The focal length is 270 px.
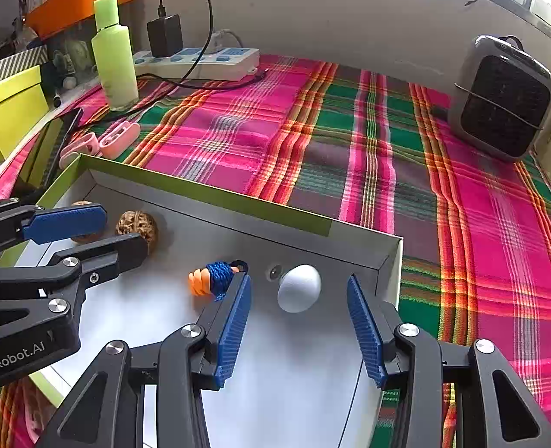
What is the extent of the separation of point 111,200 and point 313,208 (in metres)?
0.16

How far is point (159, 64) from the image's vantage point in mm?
314

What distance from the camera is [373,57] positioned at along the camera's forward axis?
1.252 feet

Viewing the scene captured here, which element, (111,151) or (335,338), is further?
(111,151)

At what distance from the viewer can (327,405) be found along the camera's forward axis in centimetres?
10.6

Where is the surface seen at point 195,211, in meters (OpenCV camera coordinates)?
(-0.051, -0.008, 0.165)

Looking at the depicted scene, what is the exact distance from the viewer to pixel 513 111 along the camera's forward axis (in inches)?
6.82

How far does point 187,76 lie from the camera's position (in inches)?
12.32

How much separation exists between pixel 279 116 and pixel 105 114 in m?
0.23

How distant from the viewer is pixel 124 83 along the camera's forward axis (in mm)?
255

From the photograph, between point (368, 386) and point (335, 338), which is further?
point (335, 338)

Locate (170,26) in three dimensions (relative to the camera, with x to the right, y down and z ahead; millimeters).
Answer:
(-165, -292, 294)

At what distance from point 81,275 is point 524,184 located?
383mm

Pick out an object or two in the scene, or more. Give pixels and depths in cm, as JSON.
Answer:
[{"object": "white egg-shaped knob", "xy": [300, 288], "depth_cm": 12.1}]

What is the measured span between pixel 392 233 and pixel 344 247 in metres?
0.05

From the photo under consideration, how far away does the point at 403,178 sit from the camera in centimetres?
19.6

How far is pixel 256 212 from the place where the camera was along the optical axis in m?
0.14

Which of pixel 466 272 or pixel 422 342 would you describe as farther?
pixel 466 272
